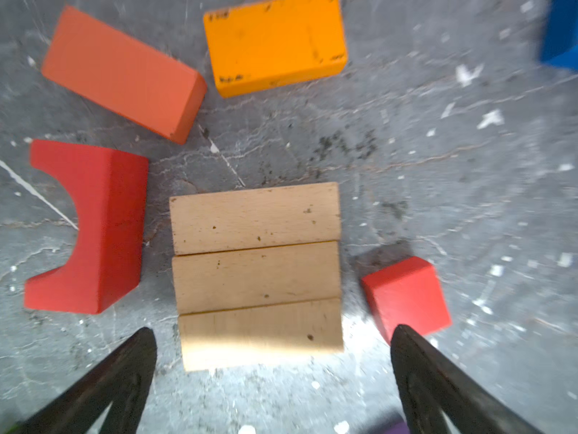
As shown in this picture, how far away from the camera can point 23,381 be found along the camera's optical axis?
0.396 feet

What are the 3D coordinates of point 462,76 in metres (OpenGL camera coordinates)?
(0.085, 0.065, -0.122)

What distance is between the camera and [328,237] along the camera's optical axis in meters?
0.11

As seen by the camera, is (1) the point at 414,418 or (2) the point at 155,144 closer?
(1) the point at 414,418

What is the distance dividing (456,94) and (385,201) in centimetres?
6.0

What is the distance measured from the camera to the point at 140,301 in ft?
0.40

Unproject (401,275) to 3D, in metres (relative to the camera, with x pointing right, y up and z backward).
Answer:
(0.052, -0.025, -0.118)

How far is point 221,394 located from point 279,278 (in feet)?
0.23

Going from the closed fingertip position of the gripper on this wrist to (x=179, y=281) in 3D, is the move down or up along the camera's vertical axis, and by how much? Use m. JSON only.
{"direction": "up", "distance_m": 0.019}

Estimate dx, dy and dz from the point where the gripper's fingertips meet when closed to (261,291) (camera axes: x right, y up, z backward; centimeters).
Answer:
(-0.6, 1.4, -1.7)

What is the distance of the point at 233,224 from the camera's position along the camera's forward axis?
10.8 centimetres

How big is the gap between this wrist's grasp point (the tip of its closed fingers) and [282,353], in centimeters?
2.5

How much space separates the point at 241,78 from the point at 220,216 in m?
0.06

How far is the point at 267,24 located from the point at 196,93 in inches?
1.60

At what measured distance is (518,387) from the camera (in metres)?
0.14

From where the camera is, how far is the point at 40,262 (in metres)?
0.12

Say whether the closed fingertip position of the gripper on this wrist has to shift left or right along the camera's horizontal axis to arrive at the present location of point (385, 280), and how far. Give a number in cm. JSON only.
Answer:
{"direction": "right", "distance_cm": 5.2}

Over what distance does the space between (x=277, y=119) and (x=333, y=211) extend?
0.05 m

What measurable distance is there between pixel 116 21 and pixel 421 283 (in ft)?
0.60

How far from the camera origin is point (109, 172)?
0.282ft

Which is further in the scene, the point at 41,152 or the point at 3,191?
the point at 3,191

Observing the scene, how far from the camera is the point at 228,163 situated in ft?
0.39

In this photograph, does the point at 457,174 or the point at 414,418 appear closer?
the point at 414,418

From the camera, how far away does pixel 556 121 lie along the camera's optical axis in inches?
5.08

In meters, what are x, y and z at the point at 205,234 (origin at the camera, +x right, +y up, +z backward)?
(-0.038, -0.007, -0.107)
